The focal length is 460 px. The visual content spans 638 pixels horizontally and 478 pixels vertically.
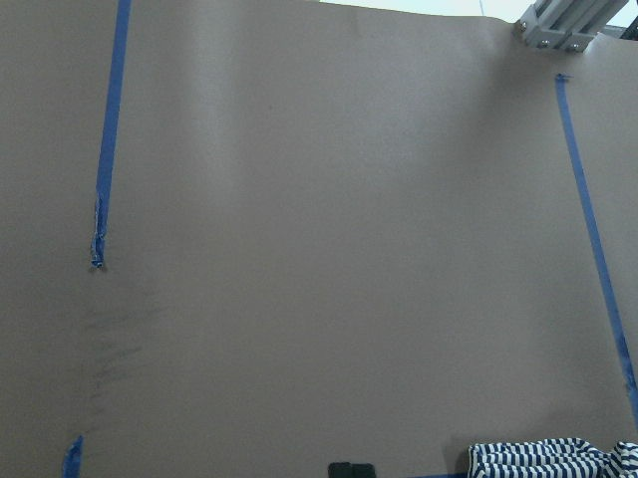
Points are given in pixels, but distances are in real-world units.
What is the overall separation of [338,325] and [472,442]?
0.123 m

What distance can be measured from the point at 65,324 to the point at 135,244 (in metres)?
0.067

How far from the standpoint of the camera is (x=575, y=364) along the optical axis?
0.353 m

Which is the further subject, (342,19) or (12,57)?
(342,19)

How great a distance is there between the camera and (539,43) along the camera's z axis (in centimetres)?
44.5

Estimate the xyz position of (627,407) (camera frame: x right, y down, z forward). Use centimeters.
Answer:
(23.4, 12.6, 35.0)

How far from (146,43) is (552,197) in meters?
0.365

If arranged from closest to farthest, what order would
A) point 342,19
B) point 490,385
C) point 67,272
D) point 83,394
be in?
point 83,394
point 67,272
point 490,385
point 342,19

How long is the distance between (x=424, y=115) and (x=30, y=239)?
1.050 ft

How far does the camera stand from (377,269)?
35.1 cm

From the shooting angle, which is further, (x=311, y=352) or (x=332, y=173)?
(x=332, y=173)

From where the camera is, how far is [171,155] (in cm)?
35.0

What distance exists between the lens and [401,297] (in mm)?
347

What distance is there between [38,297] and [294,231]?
17.6cm

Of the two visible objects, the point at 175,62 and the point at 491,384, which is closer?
the point at 491,384

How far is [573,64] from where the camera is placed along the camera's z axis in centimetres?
45.9

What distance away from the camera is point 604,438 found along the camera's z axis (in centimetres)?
34.0

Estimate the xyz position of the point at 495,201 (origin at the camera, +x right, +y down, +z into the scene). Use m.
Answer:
(0.148, -0.034, 0.390)

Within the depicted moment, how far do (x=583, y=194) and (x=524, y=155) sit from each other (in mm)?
62

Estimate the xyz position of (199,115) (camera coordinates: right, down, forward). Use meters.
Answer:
(-0.094, -0.100, 0.365)

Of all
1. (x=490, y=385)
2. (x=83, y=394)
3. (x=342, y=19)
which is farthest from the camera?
(x=342, y=19)

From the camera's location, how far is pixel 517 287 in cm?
36.6

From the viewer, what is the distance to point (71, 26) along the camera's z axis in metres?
0.368
